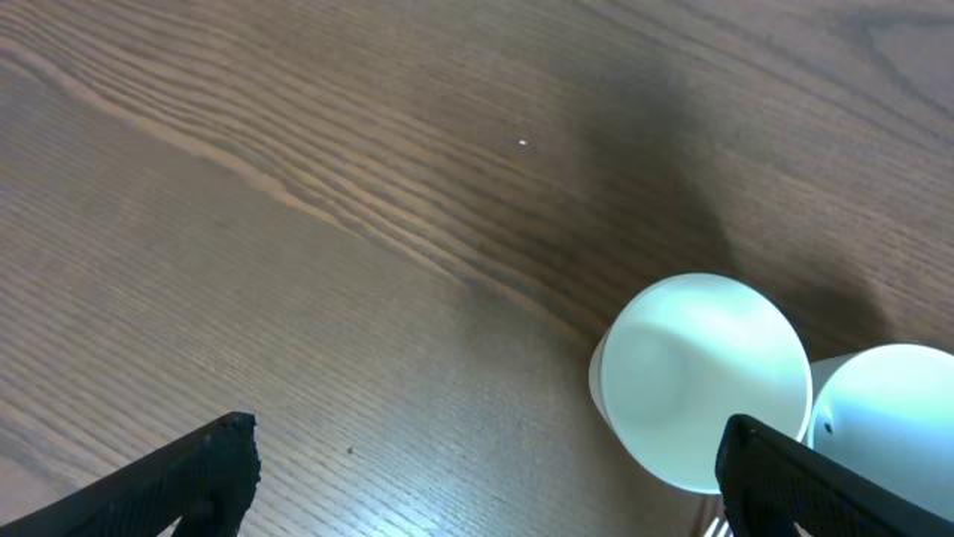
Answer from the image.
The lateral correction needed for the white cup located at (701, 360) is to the right.
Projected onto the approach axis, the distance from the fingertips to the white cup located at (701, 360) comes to 13.1 centimetres.
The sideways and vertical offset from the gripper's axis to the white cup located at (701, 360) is 11.4 centimetres right and 7.8 centimetres down.
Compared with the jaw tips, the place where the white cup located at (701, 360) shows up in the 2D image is higher.
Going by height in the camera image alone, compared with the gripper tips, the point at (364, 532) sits lower.
